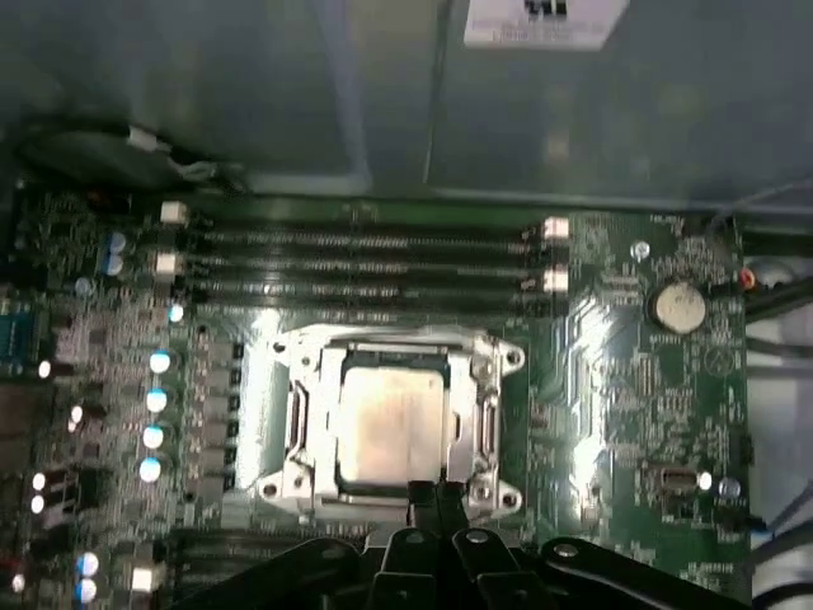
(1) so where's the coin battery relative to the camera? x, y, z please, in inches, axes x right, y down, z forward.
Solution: (4.3, -0.1, 7.9)
